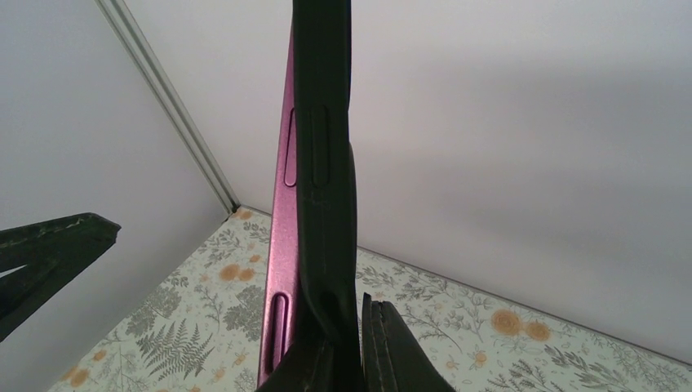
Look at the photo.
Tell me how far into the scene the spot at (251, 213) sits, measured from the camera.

approx. 80.3 cm

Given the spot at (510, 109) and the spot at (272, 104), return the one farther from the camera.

the spot at (272, 104)

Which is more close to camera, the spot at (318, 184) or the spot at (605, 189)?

the spot at (318, 184)

